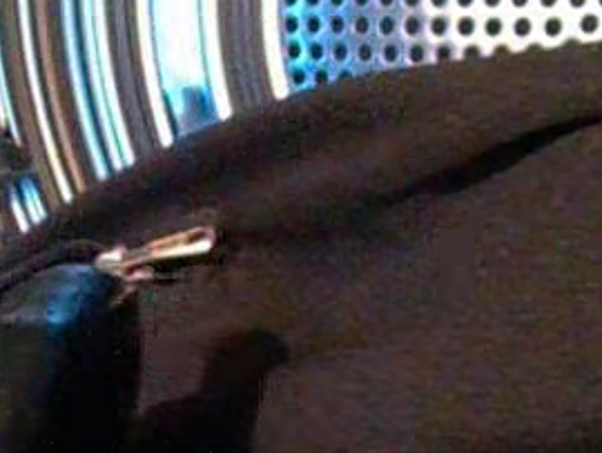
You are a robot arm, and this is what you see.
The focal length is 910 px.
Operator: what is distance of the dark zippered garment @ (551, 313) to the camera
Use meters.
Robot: 0.092 m or so.
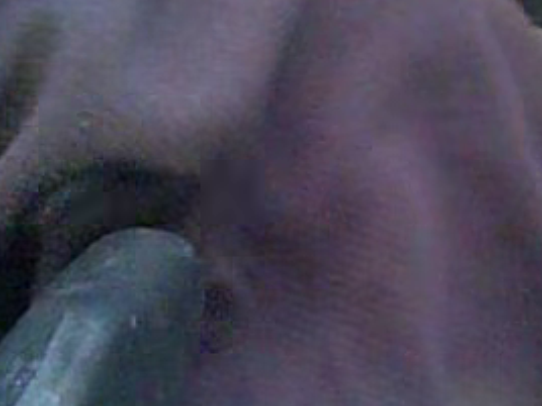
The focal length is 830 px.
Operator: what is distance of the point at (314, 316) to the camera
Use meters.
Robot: 0.115 m or so.
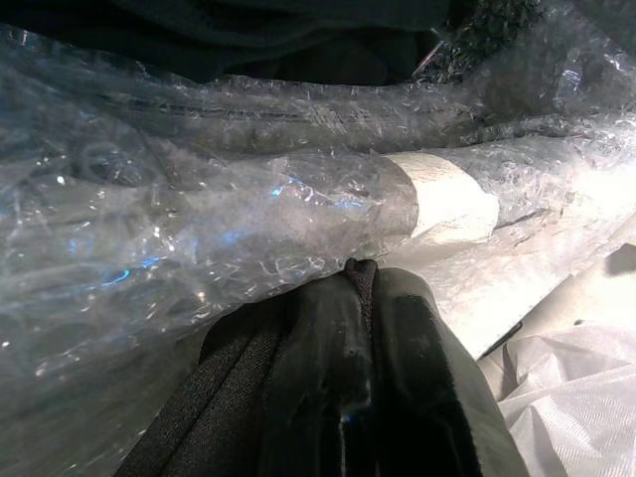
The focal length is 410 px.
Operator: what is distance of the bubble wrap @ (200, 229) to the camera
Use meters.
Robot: 0.068 m or so.
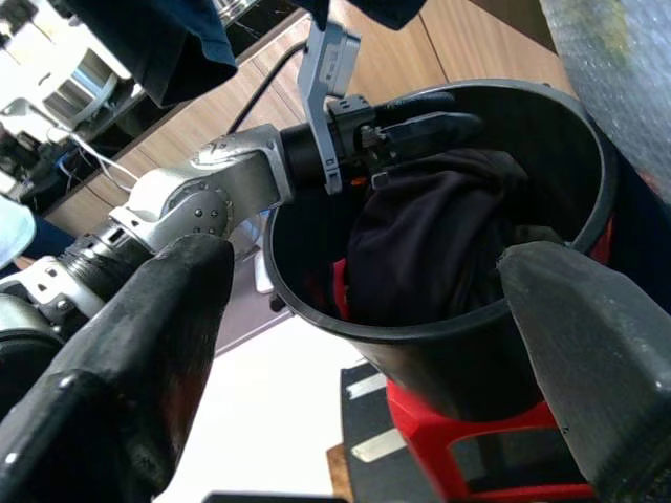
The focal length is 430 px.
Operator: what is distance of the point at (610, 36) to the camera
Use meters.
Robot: 0.212 m or so.
